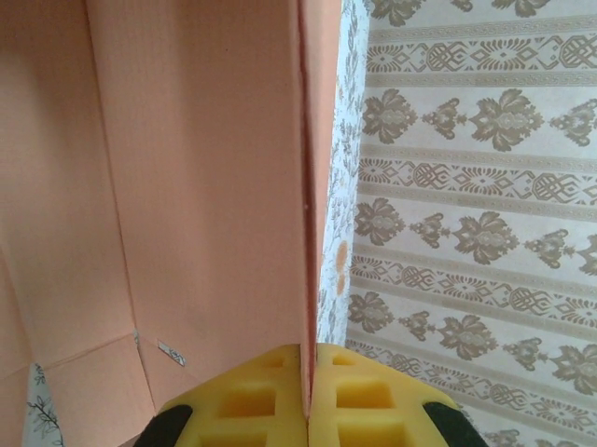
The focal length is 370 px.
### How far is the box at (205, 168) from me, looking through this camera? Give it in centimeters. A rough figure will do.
13 cm

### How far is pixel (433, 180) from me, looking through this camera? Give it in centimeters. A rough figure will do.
46 cm

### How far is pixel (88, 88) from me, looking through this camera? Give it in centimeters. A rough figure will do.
15 cm

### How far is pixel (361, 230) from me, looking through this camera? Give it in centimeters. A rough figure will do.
52 cm

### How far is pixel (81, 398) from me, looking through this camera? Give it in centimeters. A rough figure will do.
16 cm

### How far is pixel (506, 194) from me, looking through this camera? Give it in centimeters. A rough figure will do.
43 cm

